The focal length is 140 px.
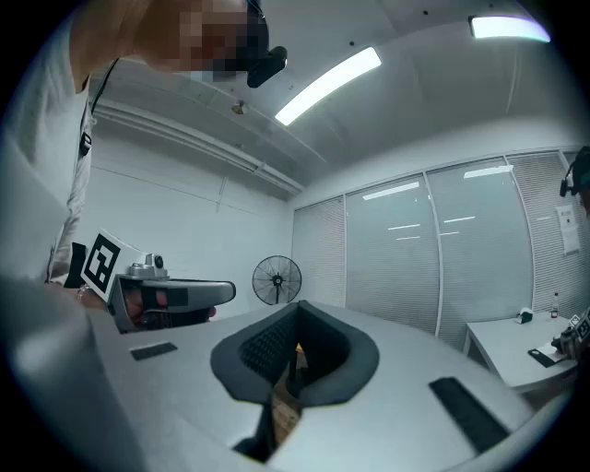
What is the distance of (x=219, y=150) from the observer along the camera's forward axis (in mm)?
1523

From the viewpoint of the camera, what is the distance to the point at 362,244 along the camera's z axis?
5.421ft

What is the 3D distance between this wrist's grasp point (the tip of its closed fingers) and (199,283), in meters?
0.10

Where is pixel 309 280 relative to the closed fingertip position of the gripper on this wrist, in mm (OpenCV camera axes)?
(197, 683, 2017)

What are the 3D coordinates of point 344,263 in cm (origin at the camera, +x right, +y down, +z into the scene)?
(62.5, 38.9, 177.9)

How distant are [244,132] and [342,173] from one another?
192.8 cm

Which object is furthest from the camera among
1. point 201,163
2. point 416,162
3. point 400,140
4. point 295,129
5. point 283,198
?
point 283,198

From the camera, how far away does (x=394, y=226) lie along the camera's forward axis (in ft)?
4.64

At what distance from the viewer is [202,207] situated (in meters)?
1.76

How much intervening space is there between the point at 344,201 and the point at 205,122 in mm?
2600

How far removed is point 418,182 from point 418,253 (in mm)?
803

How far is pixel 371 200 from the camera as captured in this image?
1.67 m

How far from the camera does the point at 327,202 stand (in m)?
2.18

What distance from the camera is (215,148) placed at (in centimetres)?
148.1

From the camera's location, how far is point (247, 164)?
72.41 inches

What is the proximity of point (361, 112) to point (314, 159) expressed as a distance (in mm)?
1211

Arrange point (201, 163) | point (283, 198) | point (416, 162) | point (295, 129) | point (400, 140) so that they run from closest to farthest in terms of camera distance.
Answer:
point (416, 162), point (400, 140), point (201, 163), point (295, 129), point (283, 198)

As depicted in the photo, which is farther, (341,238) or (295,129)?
(295,129)

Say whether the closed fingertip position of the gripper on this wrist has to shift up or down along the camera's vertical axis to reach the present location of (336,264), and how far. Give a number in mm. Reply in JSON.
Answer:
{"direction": "down", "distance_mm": 364}

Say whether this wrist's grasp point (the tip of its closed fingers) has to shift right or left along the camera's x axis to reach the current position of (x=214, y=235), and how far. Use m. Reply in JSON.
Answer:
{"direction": "left", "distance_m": 1.175}

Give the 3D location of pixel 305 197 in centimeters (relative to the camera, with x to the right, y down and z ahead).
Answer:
(15.8, -67.4, 255.6)

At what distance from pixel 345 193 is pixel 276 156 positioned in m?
1.65

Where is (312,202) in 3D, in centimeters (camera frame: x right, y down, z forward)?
(26.0, -55.0, 239.5)

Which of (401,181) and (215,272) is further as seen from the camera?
(215,272)

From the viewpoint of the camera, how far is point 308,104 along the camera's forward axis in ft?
3.73

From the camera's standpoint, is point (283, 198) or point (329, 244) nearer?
point (329, 244)

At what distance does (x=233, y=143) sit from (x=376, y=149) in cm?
229.3
